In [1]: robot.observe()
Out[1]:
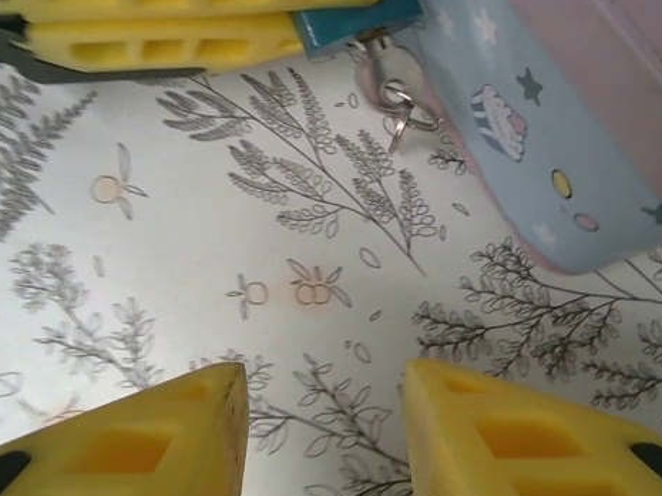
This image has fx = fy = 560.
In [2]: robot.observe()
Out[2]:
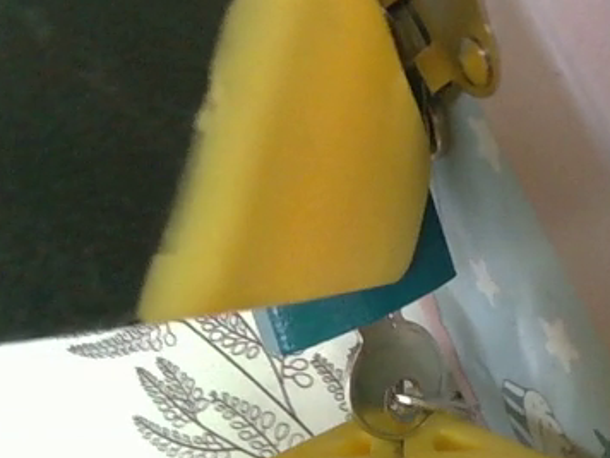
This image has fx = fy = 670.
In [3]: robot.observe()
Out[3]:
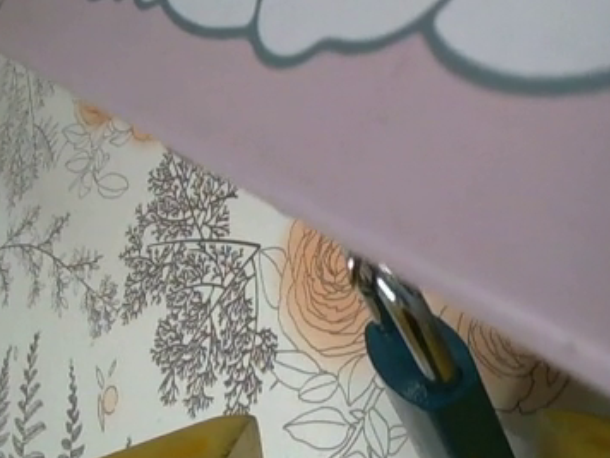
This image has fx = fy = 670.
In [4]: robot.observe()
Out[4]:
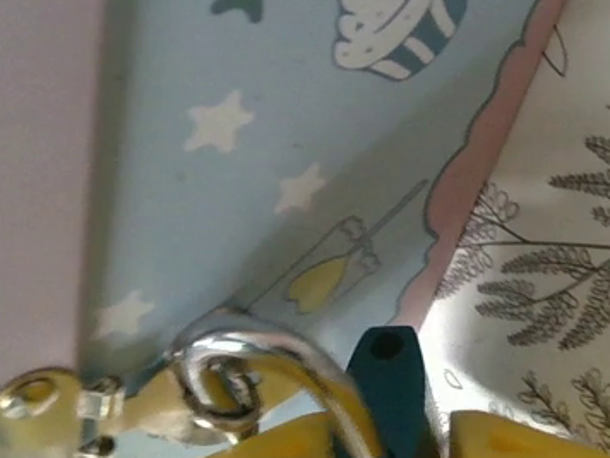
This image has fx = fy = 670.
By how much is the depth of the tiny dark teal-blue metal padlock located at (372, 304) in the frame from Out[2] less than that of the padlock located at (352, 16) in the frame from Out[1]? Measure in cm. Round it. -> 3 cm
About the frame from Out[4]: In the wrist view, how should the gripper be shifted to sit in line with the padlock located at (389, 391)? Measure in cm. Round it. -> 0 cm to the left, then 1 cm up
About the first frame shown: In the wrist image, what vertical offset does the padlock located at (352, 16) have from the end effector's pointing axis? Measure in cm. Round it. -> 5 cm up
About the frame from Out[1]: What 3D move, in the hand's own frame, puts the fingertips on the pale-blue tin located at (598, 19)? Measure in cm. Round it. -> 4 cm to the right, then 6 cm up, then 1 cm forward
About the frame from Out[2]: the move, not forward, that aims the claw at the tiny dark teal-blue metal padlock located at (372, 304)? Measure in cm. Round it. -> 0 cm to the left, then 3 cm up
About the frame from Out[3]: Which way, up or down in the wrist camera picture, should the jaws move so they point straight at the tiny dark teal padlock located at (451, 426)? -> up
